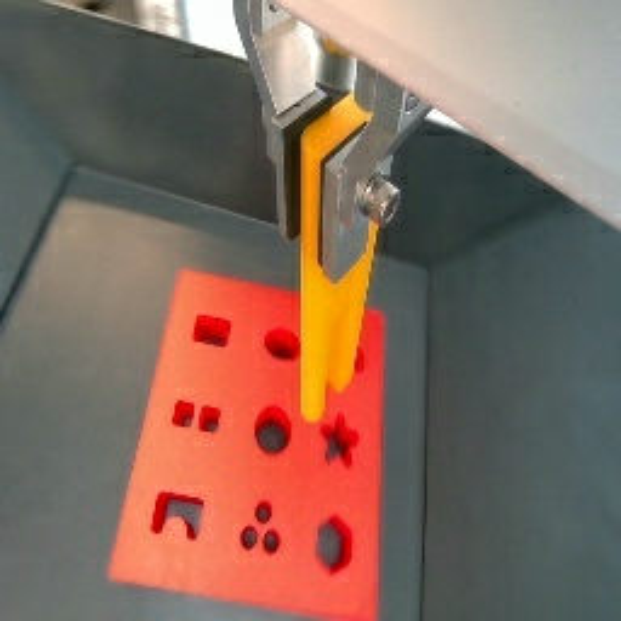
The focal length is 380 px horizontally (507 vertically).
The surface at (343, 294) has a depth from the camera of 186 mm.
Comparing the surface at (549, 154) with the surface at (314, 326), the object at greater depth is the surface at (314, 326).
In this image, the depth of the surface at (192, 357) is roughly 382 mm.
